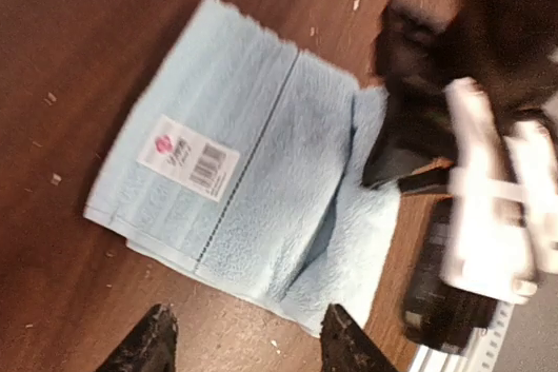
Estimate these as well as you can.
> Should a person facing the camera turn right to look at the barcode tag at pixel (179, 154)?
yes
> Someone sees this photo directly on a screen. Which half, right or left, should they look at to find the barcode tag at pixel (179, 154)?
left
